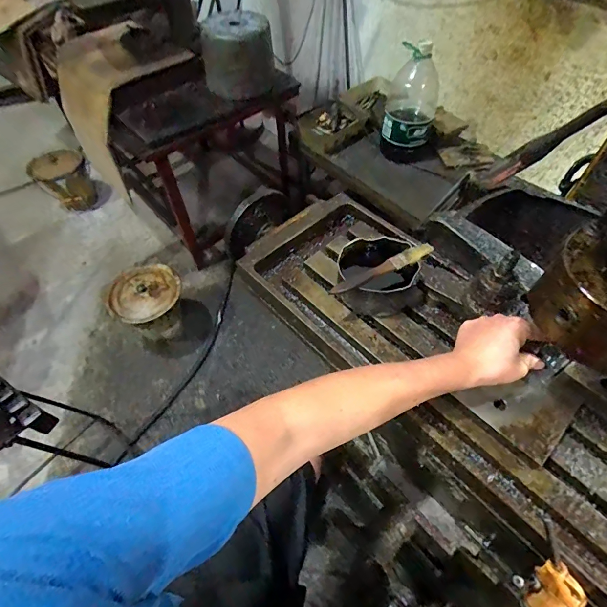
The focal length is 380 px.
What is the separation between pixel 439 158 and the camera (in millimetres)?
1420

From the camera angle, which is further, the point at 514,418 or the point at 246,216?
the point at 246,216

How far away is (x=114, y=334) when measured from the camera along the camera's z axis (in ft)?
5.243

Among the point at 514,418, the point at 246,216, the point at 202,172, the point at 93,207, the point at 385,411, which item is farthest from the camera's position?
the point at 202,172

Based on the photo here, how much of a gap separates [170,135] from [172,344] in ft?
2.562

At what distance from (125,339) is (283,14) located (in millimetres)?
1659

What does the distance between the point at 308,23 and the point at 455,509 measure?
2065 mm

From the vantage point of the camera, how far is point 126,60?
1561 mm

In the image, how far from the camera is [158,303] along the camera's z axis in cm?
130.2

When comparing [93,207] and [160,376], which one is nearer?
[160,376]

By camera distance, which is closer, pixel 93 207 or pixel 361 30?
pixel 361 30

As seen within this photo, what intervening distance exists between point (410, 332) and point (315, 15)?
6.201 feet

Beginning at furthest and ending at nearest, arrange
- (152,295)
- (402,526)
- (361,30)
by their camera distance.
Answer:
(361,30), (152,295), (402,526)

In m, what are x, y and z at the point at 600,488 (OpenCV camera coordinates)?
(0.311, 0.194, 0.396)

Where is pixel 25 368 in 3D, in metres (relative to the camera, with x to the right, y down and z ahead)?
(-1.067, 0.248, 1.449)

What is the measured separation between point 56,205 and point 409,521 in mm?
2151

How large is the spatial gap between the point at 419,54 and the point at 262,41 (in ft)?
1.686

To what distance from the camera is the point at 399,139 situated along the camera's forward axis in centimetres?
136.6

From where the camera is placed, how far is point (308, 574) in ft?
3.485

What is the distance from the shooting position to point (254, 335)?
67.98 inches

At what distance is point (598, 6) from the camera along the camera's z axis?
1179mm

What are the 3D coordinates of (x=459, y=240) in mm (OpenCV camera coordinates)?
(252, -102, 613)

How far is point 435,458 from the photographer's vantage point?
18.34 inches
